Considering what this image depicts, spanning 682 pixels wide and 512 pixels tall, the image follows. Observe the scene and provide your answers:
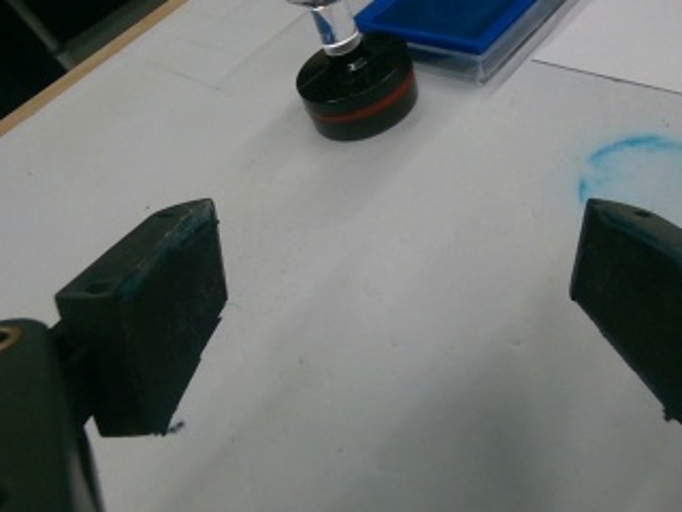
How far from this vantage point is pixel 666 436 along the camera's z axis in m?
0.10

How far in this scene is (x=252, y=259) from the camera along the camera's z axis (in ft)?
0.61

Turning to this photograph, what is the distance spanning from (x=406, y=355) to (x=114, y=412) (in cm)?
8.5

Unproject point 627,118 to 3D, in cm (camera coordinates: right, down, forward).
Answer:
(10.5, -5.1, 16.1)

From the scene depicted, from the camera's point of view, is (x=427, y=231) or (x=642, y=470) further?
(x=427, y=231)

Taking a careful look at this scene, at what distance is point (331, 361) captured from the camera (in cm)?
14.7

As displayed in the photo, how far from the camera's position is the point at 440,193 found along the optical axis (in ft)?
0.57

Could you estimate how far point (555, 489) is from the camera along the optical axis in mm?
105

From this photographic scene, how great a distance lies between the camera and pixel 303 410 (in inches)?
5.54

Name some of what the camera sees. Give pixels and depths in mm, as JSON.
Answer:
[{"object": "stamp", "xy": [356, 97], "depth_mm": 192}]

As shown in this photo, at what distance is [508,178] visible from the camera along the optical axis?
0.17 metres

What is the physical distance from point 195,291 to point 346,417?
0.07 metres

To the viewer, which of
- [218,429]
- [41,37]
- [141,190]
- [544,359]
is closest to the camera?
[544,359]

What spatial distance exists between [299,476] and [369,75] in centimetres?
15.3

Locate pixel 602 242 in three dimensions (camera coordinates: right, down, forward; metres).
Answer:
(0.053, -0.003, 0.090)

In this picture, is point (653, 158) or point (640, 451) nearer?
point (640, 451)

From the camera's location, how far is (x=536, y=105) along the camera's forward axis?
0.18 metres

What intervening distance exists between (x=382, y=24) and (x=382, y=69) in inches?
2.11
